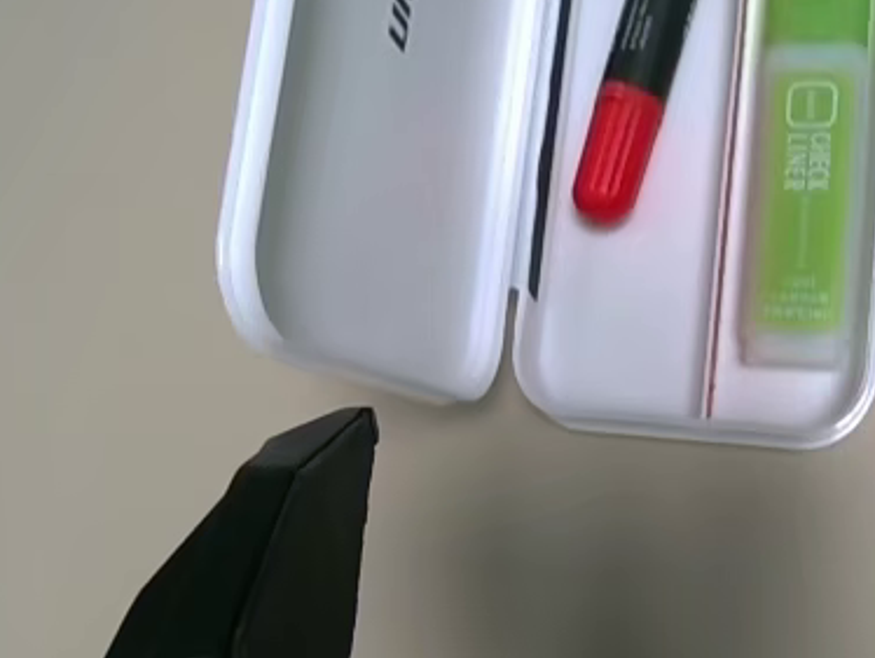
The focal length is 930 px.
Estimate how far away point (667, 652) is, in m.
0.217
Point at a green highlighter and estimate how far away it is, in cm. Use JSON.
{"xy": [810, 174], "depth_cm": 21.8}
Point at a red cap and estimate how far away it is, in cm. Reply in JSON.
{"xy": [628, 113], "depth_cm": 22.8}
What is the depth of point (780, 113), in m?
0.223
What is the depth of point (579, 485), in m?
0.228
